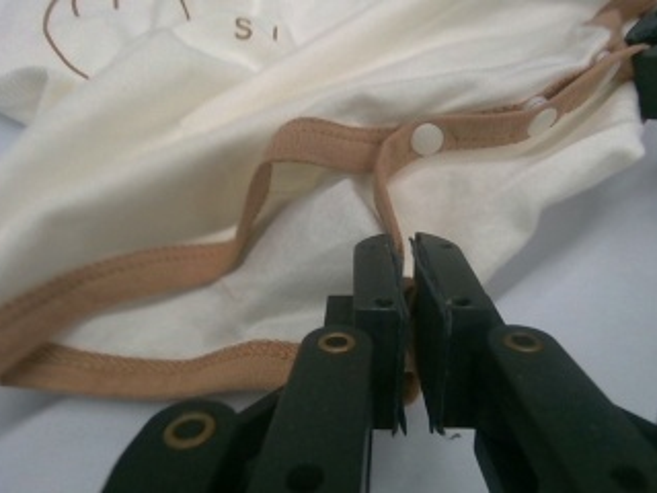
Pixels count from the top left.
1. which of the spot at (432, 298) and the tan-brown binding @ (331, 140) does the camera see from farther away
tan-brown binding @ (331, 140)
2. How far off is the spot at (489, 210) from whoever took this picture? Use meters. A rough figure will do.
0.10
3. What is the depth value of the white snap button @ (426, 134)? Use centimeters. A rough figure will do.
10
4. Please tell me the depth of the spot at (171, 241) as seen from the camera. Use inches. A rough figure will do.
4
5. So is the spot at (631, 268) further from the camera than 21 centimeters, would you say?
No.
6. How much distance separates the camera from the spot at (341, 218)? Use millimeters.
102
